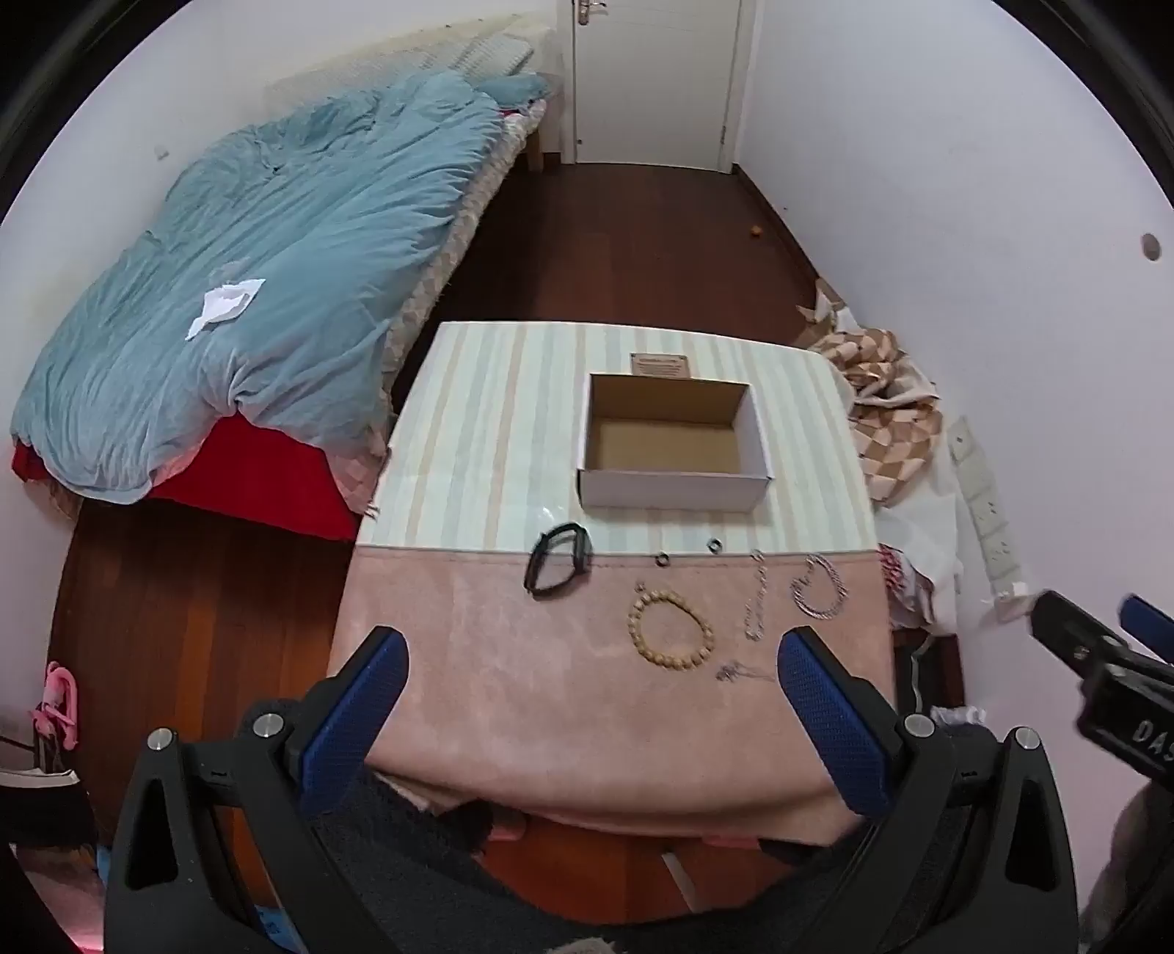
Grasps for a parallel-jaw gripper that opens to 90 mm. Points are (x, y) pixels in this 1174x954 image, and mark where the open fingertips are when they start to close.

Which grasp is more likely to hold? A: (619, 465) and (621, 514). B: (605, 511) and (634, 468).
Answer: B

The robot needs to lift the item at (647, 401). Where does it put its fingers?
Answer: [[685, 516], [688, 469]]

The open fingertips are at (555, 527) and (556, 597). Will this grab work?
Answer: No

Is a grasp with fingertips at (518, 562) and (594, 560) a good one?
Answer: Yes

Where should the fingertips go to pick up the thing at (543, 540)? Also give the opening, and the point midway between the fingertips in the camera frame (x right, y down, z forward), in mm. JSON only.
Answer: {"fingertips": [[514, 566], [597, 552]], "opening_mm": 79, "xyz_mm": [-32, 58, 423]}

